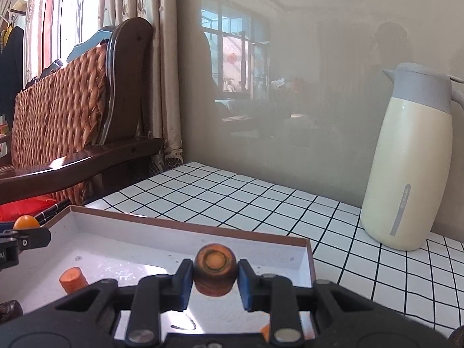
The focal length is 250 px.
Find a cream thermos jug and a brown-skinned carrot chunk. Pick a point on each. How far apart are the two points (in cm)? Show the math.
Cream thermos jug: at (418, 156), depth ≈ 24.4 cm
Brown-skinned carrot chunk: at (215, 273), depth ≈ 12.9 cm
Offset across the image ≈ 28.9 cm
Depth offset = 24.4 - 12.9 = 11.5 cm
Total distance = sqrt(offset across the image^2 + depth offset^2) = sqrt(28.9^2 + 11.5^2) = 31.1 cm
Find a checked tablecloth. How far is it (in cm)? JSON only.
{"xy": [255, 196], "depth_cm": 46.3}
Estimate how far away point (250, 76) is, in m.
0.49
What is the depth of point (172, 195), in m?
0.47
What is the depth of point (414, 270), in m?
0.26
